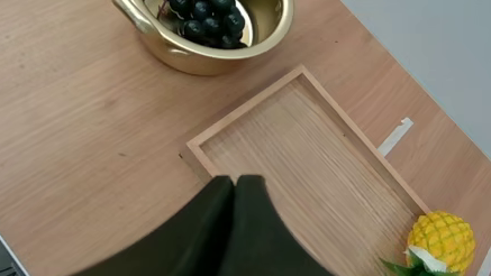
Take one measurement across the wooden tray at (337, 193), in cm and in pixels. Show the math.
Actual size ≈ 20.0 cm
Opposite edges: (239, 107), (381, 266)
Apparent size = sqrt((381 - 239)^2 + (266 - 107)^2) = 213 px
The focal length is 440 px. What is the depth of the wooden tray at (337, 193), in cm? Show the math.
Depth = focal length * actual size / apparent size = 440 * 20.0 / 213 = 41.3 cm
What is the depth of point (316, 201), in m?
0.412
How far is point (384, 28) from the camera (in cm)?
56.2
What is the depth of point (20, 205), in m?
0.320
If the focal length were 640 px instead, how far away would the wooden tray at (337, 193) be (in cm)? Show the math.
Depth = focal length * actual size / apparent size = 640 * 20.0 / 213 = 60.1 cm
